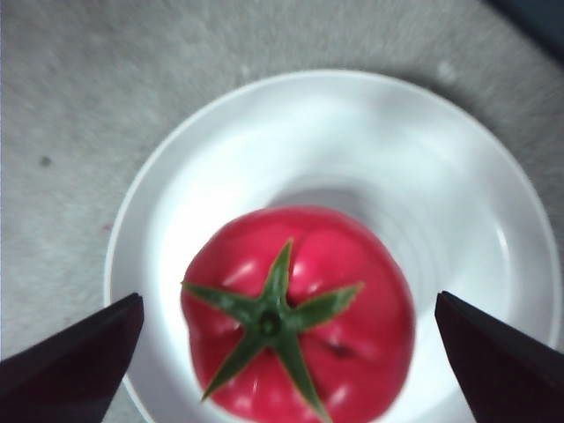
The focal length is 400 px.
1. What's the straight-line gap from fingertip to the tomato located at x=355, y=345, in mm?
23
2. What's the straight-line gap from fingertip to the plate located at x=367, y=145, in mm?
83
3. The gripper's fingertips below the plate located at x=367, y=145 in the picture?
yes
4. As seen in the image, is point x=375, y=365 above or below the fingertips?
below
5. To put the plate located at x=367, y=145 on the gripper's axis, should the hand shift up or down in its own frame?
up
